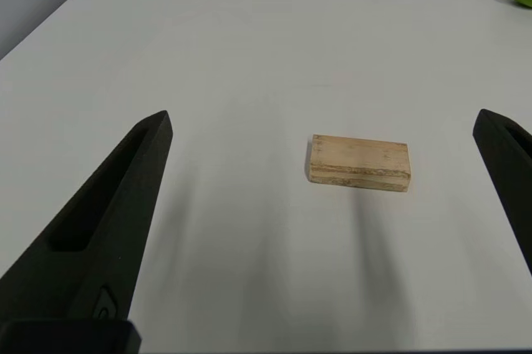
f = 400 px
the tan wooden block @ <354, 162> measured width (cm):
3.1
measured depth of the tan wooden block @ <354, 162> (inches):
9.5
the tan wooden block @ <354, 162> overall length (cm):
6.0
